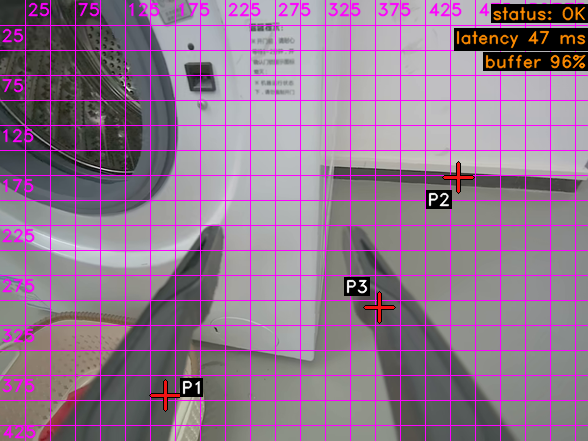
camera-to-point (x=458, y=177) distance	88.9 centimetres
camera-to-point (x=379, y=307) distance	8.3 centimetres
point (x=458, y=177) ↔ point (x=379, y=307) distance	93.7 centimetres
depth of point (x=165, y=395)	6.1 centimetres
